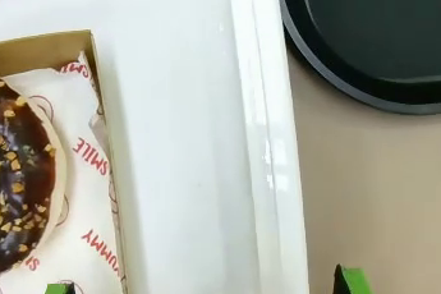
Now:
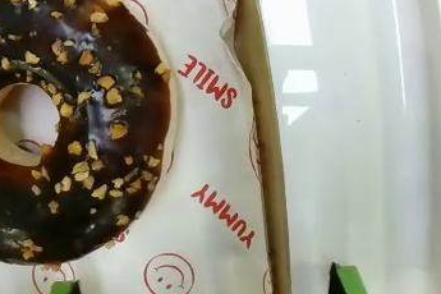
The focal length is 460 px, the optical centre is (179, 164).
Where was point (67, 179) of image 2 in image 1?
out of view
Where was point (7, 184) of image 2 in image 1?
out of view
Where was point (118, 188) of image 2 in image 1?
[18, 225]
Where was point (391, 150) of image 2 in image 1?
[224, 206]
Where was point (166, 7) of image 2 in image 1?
[63, 104]
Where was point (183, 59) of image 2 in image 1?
[75, 140]
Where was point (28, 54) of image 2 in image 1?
out of view
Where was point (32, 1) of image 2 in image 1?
out of view
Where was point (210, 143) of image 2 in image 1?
[92, 200]
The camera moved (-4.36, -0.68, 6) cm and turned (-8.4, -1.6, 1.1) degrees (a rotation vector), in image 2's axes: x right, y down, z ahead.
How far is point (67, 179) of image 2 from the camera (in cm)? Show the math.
Match in image 1: out of view, so can't triangulate
Estimated depth ≈ 12.0 cm
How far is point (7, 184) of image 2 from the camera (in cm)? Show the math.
Match in image 1: out of view, so can't triangulate
Estimated depth ≈ 12.6 cm
